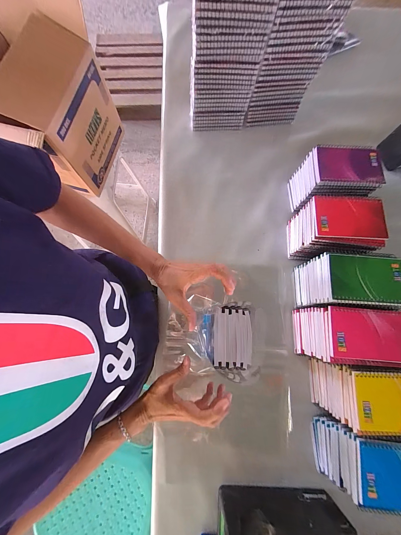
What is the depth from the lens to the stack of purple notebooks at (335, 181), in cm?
48.8
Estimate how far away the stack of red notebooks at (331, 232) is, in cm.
46.3
